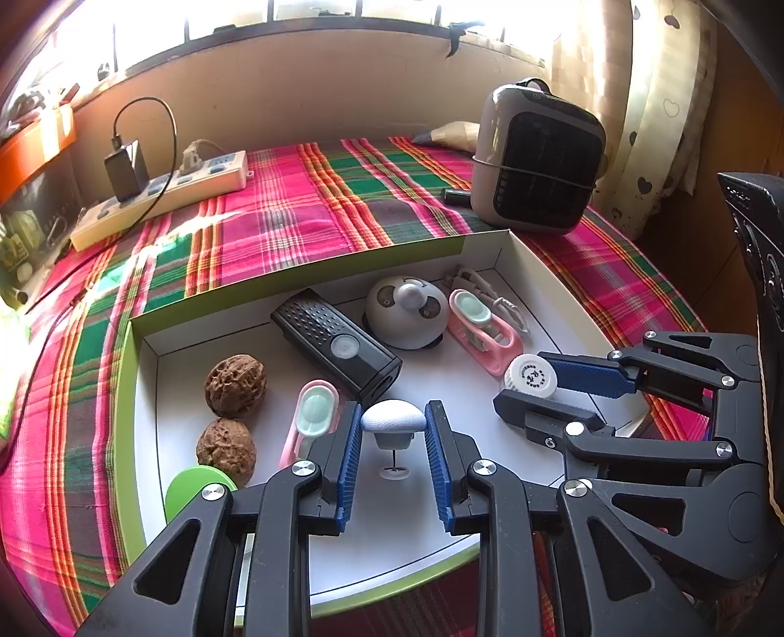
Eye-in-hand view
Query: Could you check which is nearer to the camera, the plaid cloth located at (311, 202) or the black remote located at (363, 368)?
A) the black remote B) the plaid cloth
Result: A)
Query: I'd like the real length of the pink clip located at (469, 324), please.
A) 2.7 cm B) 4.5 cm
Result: B)
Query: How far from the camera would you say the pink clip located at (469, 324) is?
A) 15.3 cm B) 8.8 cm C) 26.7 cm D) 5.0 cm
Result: A)
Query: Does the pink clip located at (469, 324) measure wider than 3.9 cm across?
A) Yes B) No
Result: B)
